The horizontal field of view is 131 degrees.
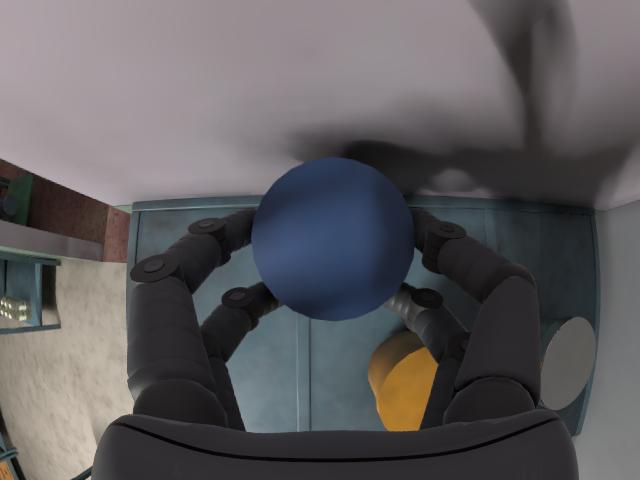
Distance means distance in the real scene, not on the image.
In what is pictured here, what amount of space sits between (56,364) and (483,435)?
9.069 feet

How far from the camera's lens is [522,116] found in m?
0.096

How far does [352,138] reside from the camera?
5.27 inches

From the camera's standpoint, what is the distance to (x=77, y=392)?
53.90 inches

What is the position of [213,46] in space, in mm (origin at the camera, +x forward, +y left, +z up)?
(69, 33, 61)

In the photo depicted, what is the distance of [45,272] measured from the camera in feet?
4.977

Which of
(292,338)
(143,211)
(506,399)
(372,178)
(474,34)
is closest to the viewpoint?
(506,399)

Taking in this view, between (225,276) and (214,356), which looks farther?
(225,276)

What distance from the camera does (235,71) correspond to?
0.083 meters

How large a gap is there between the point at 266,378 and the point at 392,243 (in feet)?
0.530

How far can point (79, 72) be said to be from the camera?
63 mm

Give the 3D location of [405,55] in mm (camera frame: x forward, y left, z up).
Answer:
(74, -28, 60)

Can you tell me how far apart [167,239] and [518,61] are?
0.265m

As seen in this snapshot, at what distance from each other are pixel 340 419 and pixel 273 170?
19.9cm

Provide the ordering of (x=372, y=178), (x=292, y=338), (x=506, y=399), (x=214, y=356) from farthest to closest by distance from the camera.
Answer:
(x=292, y=338)
(x=372, y=178)
(x=214, y=356)
(x=506, y=399)

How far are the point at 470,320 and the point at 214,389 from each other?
219mm

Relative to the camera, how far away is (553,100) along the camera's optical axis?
0.079m

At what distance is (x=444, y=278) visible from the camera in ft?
0.697

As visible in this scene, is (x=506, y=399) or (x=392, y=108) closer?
(x=506, y=399)

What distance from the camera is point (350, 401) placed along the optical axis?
200 millimetres

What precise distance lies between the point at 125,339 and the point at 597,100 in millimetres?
2065

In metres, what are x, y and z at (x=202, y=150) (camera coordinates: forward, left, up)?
(0.142, 0.066, 0.050)

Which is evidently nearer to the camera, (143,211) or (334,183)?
(334,183)
